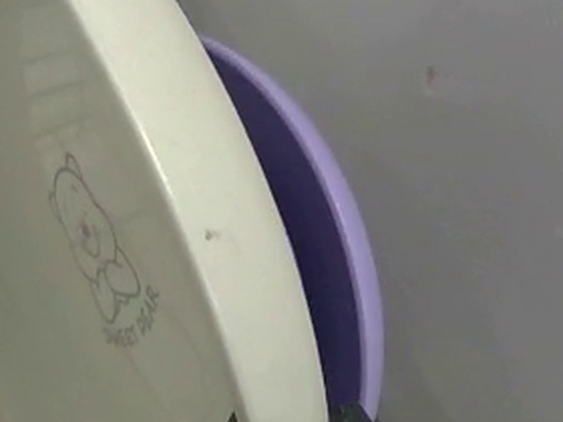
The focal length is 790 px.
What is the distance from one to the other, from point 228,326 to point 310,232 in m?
0.138

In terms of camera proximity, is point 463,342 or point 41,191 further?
point 463,342

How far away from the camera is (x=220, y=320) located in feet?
0.328

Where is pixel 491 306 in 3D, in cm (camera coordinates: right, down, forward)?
(10.2, 4.6, 37.8)

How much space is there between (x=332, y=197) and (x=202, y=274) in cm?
13.8

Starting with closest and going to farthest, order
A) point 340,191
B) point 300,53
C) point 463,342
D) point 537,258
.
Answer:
point 340,191 → point 537,258 → point 463,342 → point 300,53

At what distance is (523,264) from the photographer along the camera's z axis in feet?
1.172

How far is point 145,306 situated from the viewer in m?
0.177

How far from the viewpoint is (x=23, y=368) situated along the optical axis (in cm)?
23.5

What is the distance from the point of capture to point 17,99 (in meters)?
0.180

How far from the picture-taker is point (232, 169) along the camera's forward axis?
4.22 inches

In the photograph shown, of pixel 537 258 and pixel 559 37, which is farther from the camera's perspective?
pixel 537 258

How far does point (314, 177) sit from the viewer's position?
0.777 feet

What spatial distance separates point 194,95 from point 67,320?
12.0 centimetres

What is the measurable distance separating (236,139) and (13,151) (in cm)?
10.1

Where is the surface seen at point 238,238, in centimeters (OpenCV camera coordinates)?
(-0.6, 0.4, 10.4)

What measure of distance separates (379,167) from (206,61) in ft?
1.010

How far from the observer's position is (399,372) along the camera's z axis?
44.0cm

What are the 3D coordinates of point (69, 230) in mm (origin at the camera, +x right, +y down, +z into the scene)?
(-50, 5, 190)

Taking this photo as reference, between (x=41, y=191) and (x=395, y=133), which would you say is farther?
(x=395, y=133)

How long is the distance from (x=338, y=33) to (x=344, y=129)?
1.94 inches

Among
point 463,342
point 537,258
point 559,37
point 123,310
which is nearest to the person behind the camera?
point 123,310

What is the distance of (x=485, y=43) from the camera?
1.139 ft
